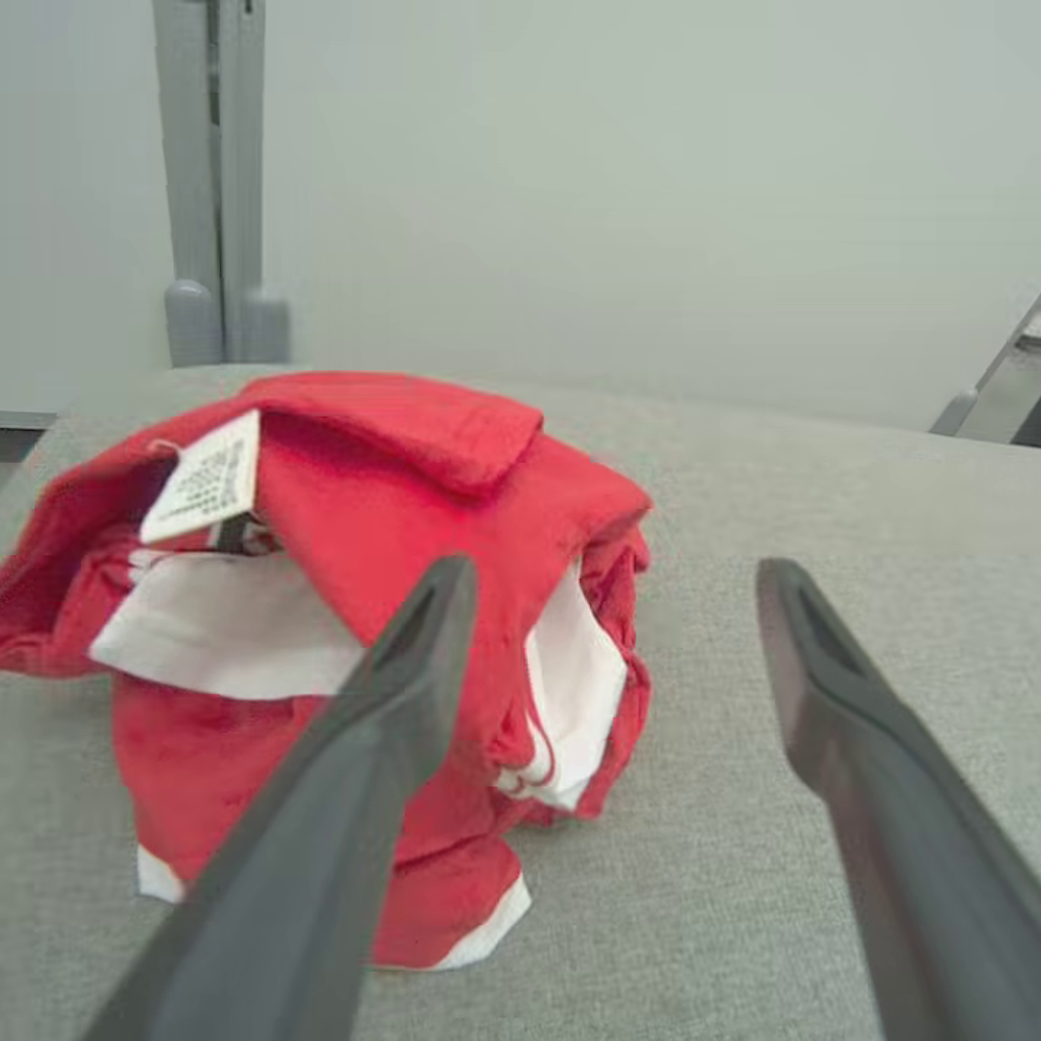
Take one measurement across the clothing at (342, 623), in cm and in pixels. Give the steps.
True size ≈ 17.3 cm
Edges: (144, 891), (507, 401)
Size in pixels = √((507 − 144)² + (891 − 401)²) = 610 px
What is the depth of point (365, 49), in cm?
56.6
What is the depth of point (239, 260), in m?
0.65
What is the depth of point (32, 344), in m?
0.65
